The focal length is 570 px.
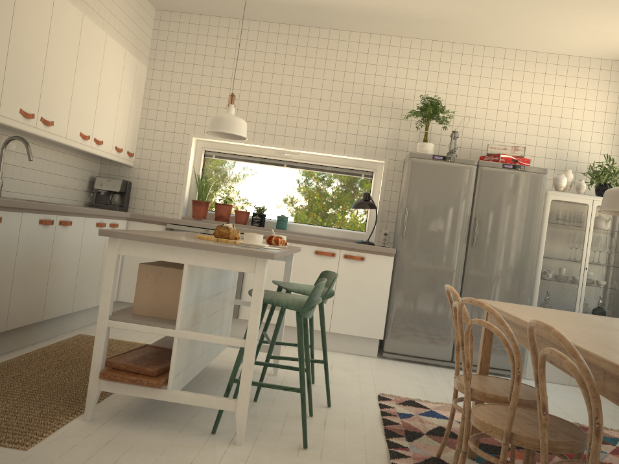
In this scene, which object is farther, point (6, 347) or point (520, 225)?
point (520, 225)

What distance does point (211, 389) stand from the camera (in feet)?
10.9

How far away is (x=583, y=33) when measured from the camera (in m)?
4.71

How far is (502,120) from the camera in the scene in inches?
208

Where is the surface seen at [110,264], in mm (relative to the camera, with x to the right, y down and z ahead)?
(-894, 147, 2584)

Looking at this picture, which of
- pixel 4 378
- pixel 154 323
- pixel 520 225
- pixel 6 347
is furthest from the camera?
pixel 520 225

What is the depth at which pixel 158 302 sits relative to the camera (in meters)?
2.71

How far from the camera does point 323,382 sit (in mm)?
3814

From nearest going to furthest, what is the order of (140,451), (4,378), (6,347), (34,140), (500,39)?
1. (140,451)
2. (4,378)
3. (6,347)
4. (34,140)
5. (500,39)

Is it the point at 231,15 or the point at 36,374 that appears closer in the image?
the point at 36,374

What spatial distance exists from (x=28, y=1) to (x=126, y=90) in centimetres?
160

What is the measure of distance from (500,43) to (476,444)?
3.76 m

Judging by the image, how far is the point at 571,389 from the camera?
466 cm

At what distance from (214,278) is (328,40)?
312 centimetres

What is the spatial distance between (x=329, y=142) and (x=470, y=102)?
53.4 inches

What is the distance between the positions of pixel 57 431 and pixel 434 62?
14.4 ft

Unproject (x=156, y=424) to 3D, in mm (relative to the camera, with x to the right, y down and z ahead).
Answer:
(-707, 888, 2668)

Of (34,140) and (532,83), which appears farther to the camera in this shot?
(532,83)

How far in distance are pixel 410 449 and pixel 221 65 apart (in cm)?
399

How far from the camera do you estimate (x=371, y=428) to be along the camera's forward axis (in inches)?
119

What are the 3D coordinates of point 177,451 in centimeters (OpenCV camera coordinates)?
(-55, 91, 240)

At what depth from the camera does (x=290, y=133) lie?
5406 millimetres

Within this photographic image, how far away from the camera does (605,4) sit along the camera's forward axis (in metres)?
4.14
